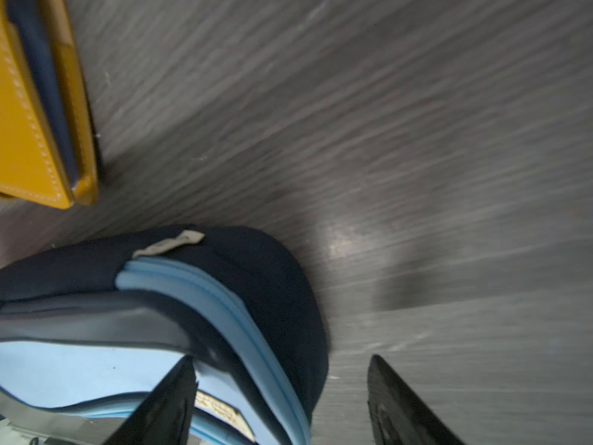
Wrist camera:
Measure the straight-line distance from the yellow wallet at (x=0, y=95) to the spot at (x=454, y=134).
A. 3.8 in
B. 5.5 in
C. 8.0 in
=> B.
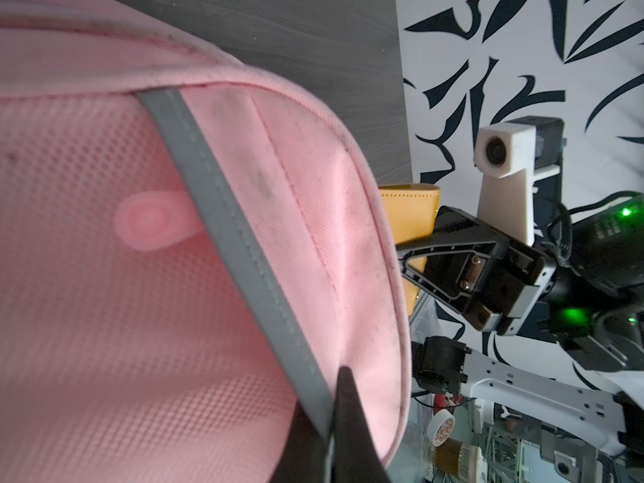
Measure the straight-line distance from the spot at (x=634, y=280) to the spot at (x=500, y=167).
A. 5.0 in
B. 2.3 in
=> A.
